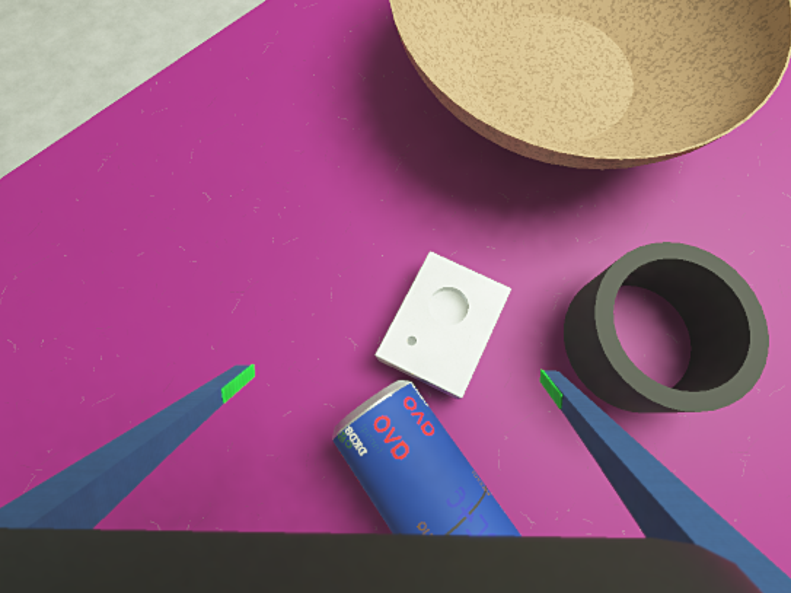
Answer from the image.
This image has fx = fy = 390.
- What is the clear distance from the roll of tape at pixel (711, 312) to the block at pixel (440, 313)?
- around 1.7in
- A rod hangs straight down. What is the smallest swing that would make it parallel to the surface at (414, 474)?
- around 88 deg
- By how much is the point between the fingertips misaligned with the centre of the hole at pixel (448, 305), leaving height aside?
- around 2.2in
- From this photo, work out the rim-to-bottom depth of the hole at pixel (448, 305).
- around 0.3in
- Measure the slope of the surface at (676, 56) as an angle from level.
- around 36 deg
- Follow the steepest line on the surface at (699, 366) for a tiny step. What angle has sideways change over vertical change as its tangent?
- around 0 deg
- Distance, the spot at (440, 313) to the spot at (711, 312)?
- around 6.6in
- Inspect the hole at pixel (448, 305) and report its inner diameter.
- around 1.0in
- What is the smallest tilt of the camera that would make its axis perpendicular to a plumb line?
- around 72 deg
